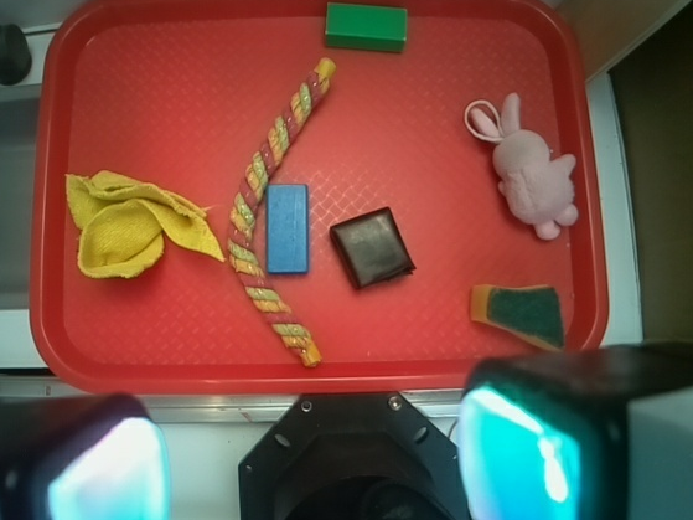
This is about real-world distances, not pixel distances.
Based on this photo, what's the distance between the spot at x=195, y=215 and the spot at x=379, y=76? 17.5 cm
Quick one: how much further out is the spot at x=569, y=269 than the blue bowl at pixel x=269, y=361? This photo doesn't show any blue bowl.
Find the yellow cloth. Give the pixel, then the depth in cm. x=130, y=226, 26.8 cm
Can you see a red tray? yes
